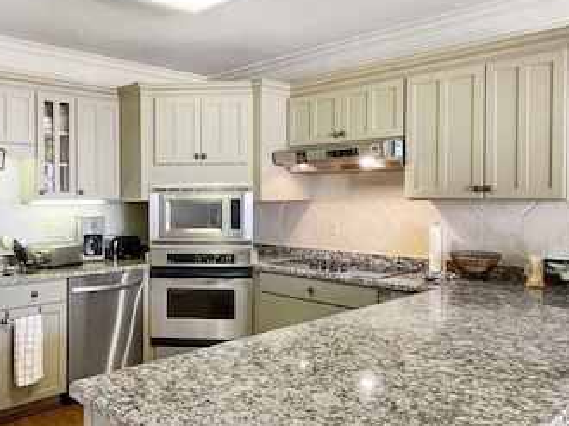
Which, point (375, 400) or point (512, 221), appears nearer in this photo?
point (375, 400)

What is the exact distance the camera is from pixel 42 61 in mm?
3773

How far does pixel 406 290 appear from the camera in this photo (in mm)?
3242

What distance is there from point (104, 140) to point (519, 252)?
2.91 meters

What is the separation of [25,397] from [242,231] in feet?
6.16

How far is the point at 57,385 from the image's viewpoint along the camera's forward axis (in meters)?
3.31

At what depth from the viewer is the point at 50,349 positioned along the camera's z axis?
10.7 feet

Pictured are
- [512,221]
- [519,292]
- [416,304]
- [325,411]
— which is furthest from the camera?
[512,221]

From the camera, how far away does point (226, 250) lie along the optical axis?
13.1ft

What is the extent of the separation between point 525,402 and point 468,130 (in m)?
2.33

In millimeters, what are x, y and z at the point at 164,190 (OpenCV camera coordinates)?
(-912, -165, 3990)

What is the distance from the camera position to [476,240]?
356 centimetres

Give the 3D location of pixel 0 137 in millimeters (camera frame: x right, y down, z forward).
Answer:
(-1899, -512, 3395)

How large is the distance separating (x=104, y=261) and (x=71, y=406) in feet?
3.71

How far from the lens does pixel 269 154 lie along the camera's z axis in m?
4.08

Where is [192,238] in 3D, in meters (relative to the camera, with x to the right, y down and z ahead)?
(-0.70, 0.20, 3.96)

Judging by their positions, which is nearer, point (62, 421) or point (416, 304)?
point (416, 304)

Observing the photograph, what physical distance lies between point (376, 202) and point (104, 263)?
206 cm

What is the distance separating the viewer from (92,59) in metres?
4.06

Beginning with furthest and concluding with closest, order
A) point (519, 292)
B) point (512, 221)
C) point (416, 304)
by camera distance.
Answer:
point (512, 221)
point (519, 292)
point (416, 304)

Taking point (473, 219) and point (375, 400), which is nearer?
point (375, 400)

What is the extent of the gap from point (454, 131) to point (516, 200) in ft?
1.74

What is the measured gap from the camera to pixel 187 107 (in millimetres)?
4051
